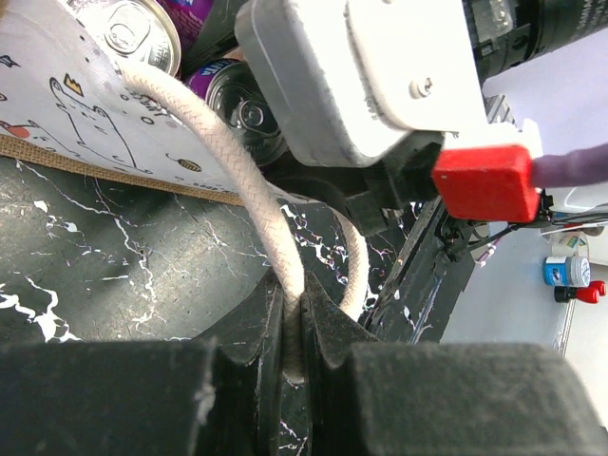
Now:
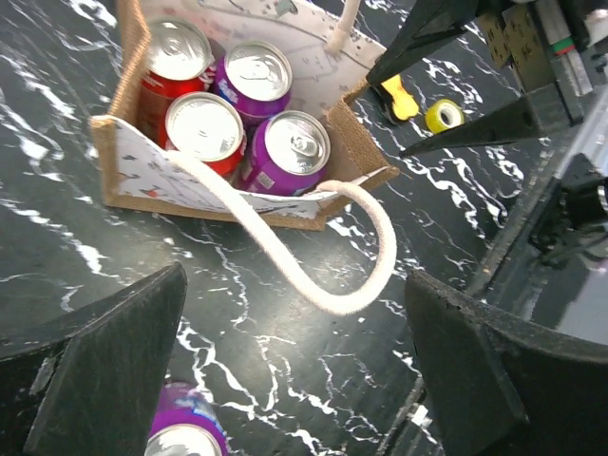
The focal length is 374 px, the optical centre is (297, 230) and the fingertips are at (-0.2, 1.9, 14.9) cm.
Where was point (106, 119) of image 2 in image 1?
out of view
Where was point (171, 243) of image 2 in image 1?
[44, 209]
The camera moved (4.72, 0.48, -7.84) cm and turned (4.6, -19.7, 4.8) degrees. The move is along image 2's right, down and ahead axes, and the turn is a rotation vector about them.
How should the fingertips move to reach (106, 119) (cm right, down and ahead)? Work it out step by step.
Match in image 1: out of view, so can't triangulate
Estimated depth ≈ 21.2 cm
Right of the camera = (x - centre x) × depth / focal length = (106 - 297) × 21.2 / 374 = -10.8 cm
Down from the camera = (y - centre y) × depth / focal length = (119 - 230) × 21.2 / 374 = -6.3 cm
Offset = (right, down, depth) - fingertips = (-10.8, -6.3, 21.2) - (-0.2, 1.9, 14.9) = (-10.6, -8.2, 6.3) cm
Is that point where the fingertips would close? no
